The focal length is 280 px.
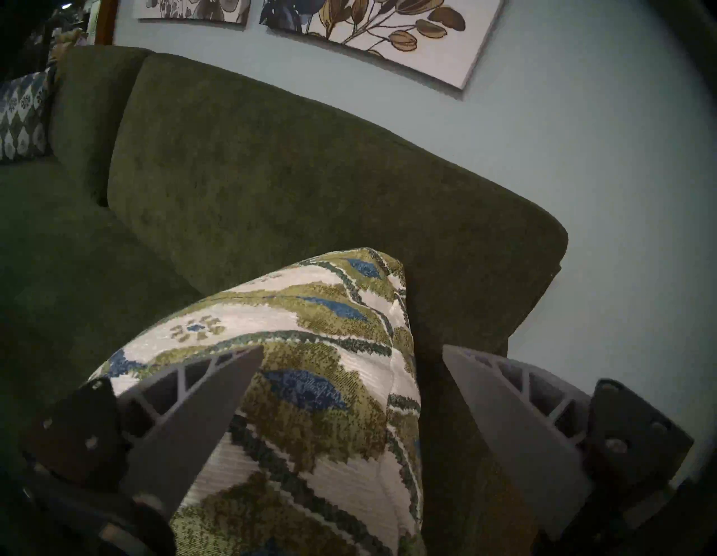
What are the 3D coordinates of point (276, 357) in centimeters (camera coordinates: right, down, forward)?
(-4.0, 4.2, 13.8)

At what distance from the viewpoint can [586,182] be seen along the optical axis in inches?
20.68

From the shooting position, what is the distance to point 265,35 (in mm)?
695

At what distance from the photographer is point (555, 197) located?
0.576 meters

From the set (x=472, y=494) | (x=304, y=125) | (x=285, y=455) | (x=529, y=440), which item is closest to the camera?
(x=529, y=440)

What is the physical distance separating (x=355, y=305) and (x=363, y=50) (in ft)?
2.235

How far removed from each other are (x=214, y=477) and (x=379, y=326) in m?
0.143

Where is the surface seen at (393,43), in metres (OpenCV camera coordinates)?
(0.091, -0.533, 0.553)

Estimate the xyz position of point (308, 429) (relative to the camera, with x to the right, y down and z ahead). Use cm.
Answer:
(-2.1, 6.9, 11.8)

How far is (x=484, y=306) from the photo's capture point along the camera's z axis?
375mm

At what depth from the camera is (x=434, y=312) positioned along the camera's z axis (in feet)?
1.269

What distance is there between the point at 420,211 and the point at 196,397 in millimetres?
356

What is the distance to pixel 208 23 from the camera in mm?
746

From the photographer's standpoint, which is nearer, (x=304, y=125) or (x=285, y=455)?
(x=285, y=455)

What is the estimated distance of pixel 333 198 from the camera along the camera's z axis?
410 mm

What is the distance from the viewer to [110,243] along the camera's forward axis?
1.936ft

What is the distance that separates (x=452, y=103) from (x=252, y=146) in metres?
0.463

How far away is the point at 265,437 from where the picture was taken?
107 millimetres

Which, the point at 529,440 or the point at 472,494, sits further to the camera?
the point at 472,494

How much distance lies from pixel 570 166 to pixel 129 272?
1.016 m

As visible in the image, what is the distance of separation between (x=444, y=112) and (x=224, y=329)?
0.677 m

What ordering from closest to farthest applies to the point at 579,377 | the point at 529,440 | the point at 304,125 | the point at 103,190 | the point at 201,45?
1. the point at 529,440
2. the point at 304,125
3. the point at 103,190
4. the point at 579,377
5. the point at 201,45
